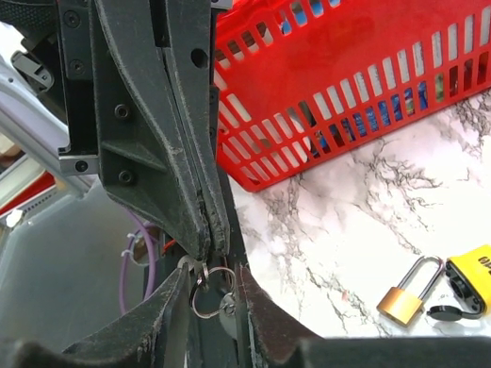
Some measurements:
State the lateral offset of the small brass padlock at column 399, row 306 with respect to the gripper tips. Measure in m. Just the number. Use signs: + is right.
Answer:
+0.157
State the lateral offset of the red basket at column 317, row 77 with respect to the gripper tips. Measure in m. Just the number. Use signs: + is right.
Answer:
+0.102
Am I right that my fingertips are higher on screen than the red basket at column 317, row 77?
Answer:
no
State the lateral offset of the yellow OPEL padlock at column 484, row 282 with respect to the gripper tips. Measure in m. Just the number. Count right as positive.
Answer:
+0.207
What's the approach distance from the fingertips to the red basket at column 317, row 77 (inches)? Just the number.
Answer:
11.1
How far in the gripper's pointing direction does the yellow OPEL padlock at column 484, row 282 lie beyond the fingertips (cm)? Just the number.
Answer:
6.9
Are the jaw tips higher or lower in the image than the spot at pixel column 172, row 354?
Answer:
higher
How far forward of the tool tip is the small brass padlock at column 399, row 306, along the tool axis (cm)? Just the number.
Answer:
7.3
